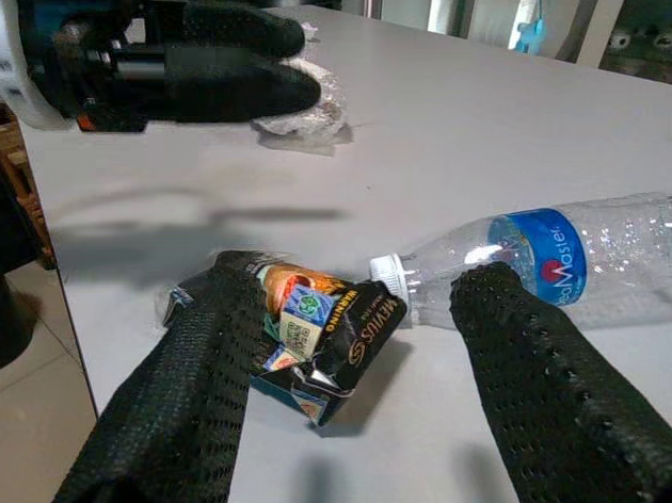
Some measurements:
**Question:** From the camera's point of view, which is nearer: the surface at <285, 145> or the surface at <353, 205>?
**Answer:** The surface at <353, 205>

**Question:** Okay, the surface at <562, 336> versus the surface at <317, 491>: which one's closer to the camera?
**Answer:** The surface at <562, 336>

**Question:** What distance is the surface at <298, 145> from the camera at? A rough figure will do.
**Answer:** 38 cm

**Question:** In this picture, how far from the camera is the surface at <282, 157>? A rough figure will do.
**Answer:** 36 cm

**Question:** Need depth of the surface at <275, 124> from the camera. A rough figure will do.
**Answer:** 37 cm

